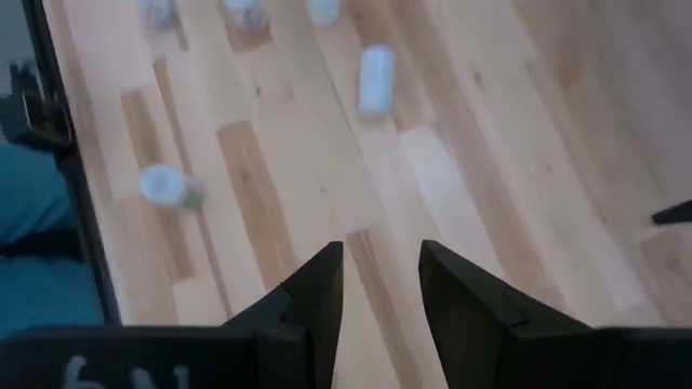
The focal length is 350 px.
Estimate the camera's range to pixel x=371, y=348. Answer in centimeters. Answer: 32.8cm
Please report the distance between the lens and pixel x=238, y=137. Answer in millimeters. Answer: 366mm
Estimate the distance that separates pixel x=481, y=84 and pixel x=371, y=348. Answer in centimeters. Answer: 29.0cm
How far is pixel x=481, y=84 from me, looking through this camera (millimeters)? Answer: 371mm
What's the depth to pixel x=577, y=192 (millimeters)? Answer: 349mm
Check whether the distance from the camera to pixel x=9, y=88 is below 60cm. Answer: Yes
